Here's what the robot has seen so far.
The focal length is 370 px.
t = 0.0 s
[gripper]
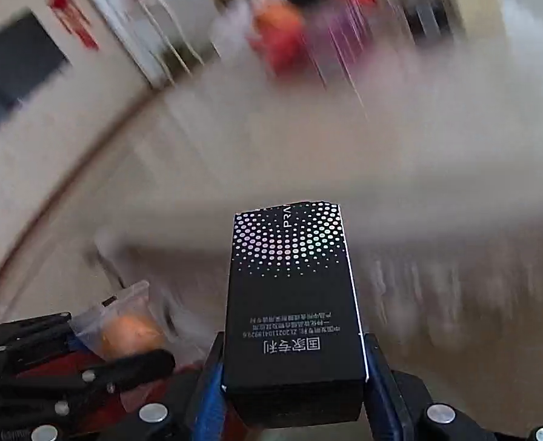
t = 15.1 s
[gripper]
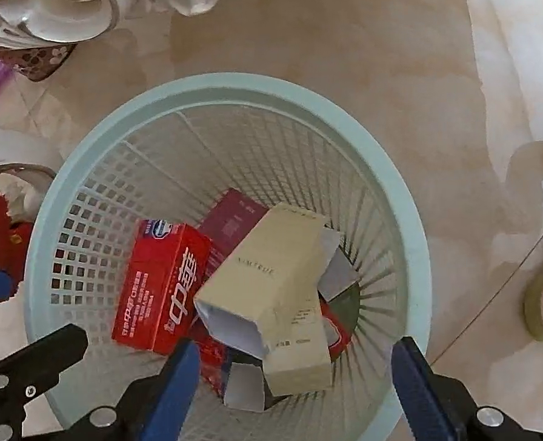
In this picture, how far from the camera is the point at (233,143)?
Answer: Approximately 9.9 inches.
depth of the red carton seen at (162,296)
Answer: Approximately 10.1 inches.
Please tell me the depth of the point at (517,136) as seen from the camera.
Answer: Approximately 14.5 inches.
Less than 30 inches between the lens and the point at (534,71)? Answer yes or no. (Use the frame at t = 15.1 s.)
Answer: Yes.
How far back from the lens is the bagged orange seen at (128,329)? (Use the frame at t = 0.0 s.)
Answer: Approximately 8.3 inches.
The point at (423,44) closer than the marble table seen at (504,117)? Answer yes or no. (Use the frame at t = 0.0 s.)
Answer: No.
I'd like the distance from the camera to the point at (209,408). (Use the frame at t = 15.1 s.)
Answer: Approximately 10.8 inches.
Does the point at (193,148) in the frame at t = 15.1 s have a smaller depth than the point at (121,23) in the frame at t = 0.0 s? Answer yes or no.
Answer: Yes.
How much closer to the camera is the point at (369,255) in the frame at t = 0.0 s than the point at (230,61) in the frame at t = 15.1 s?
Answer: 11.9 inches.
